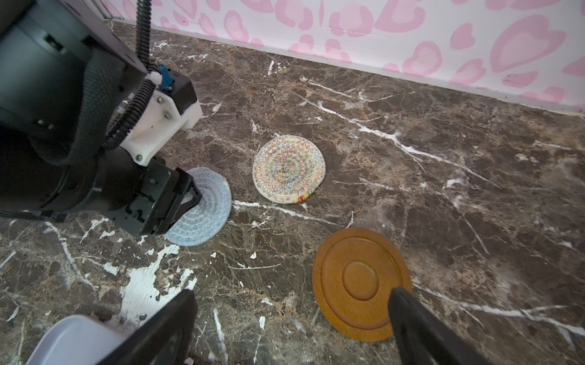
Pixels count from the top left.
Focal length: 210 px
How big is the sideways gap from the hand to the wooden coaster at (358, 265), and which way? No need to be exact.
Should be 81 millimeters right.
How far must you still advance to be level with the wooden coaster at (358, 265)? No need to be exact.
Approximately 111 millimeters.
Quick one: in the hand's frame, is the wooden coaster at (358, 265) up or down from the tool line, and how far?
You'd move 102 millimeters down.
